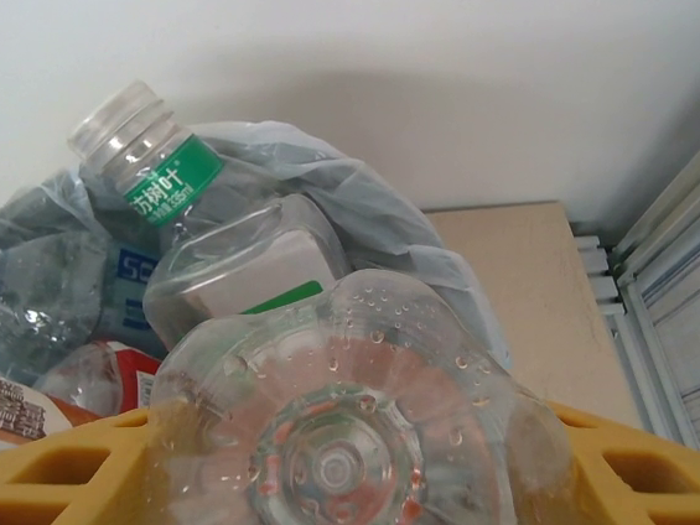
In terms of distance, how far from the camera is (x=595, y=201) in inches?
21.08

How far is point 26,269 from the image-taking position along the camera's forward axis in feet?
0.637

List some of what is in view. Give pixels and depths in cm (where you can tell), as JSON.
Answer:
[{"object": "green-labelled clear bottle", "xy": [165, 182]}, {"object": "liner bag", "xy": [367, 218], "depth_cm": 20.8}]

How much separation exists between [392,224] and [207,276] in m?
0.080

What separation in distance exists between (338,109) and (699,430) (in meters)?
0.431

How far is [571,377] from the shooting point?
433 mm

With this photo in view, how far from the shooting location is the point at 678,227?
1.448 ft

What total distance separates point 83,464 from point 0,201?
53.0cm

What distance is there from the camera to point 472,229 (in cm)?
51.0

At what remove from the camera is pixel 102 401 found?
0.569ft

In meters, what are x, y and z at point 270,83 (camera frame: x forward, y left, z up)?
(0.373, 0.061, 0.139)

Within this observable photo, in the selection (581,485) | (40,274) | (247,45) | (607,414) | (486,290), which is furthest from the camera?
(486,290)

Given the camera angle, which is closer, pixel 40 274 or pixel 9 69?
pixel 40 274

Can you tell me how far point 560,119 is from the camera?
16.56 inches

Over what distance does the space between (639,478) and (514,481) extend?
0.058 ft

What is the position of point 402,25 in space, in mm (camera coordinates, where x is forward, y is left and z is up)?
(333, -36, 165)

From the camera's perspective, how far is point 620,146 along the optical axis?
45.6 cm

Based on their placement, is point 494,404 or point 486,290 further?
point 486,290
